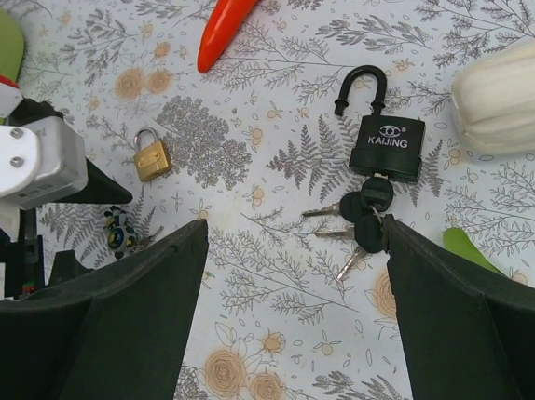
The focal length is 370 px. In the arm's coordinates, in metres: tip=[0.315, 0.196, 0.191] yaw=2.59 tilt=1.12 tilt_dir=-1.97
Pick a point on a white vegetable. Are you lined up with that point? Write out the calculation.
White vegetable: at (527, 98)
Going straight down, the gripper lands at: (357, 248)
Error right in the picture: about 0.121 m
Error up in the picture: about 0.090 m
Picture right, in the arm's axes = (cos(yaw), sin(yaw)) = (cos(2.59), sin(2.59)) = (-0.852, 0.524)
Picture up, in the arm's axes = (-sin(yaw), cos(yaw)) = (-0.524, -0.852)
Move = error right * picture right + error up * picture up = 0.121 * (-0.852, 0.524) + 0.090 * (-0.524, -0.852) = (-0.150, -0.013) m
New position = tip + move = (0.315, 0.196) + (-0.150, -0.013) = (0.165, 0.183) m
Length of the move = sqrt((-0.150)^2 + (-0.013)^2) = 0.151 m
Lined up (within 0.02 m)? 0.151 >= 0.02, so no
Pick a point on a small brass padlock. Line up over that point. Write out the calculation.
Small brass padlock: at (152, 160)
Going straight down, the gripper lands at: (357, 248)
Error right in the picture: about -0.206 m
Error up in the picture: about 0.091 m
Picture right, in the arm's axes = (cos(yaw), sin(yaw)) = (cos(2.59), sin(2.59)) = (-0.852, 0.524)
Picture up, in the arm's axes = (-sin(yaw), cos(yaw)) = (-0.524, -0.852)
Move = error right * picture right + error up * picture up = -0.206 * (-0.852, 0.524) + 0.091 * (-0.524, -0.852) = (0.128, -0.185) m
New position = tip + move = (0.315, 0.196) + (0.128, -0.185) = (0.443, 0.011) m
Length of the move = sqrt(0.128^2 + (-0.185)^2) = 0.225 m
Lined up before the move (within 0.02 m)? 0.225 >= 0.02, so no
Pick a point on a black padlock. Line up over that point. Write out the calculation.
Black padlock: at (388, 148)
Going straight down, the gripper lands at: (357, 248)
Error right in the picture: about 0.031 m
Error up in the picture: about 0.078 m
Picture right, in the arm's axes = (cos(yaw), sin(yaw)) = (cos(2.59), sin(2.59)) = (-0.852, 0.524)
Picture up, in the arm's axes = (-sin(yaw), cos(yaw)) = (-0.524, -0.852)
Move = error right * picture right + error up * picture up = 0.031 * (-0.852, 0.524) + 0.078 * (-0.524, -0.852) = (-0.067, -0.050) m
New position = tip + move = (0.315, 0.196) + (-0.067, -0.050) = (0.248, 0.146) m
Length of the move = sqrt((-0.067)^2 + (-0.050)^2) = 0.084 m
Lined up before the move (within 0.02 m)? 0.084 >= 0.02, so no
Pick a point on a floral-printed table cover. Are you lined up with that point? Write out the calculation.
Floral-printed table cover: at (113, 23)
Going straight down, the gripper lands at: (357, 248)
Error right in the picture: about -0.291 m
Error up in the picture: about 0.276 m
Picture right, in the arm's axes = (cos(yaw), sin(yaw)) = (cos(2.59), sin(2.59)) = (-0.852, 0.524)
Picture up, in the arm's axes = (-sin(yaw), cos(yaw)) = (-0.524, -0.852)
Move = error right * picture right + error up * picture up = -0.291 * (-0.852, 0.524) + 0.276 * (-0.524, -0.852) = (0.103, -0.388) m
New position = tip + move = (0.315, 0.196) + (0.103, -0.388) = (0.418, -0.192) m
Length of the move = sqrt(0.103^2 + (-0.388)^2) = 0.401 m
Lined up (within 0.02 m)? 0.401 >= 0.02, so no
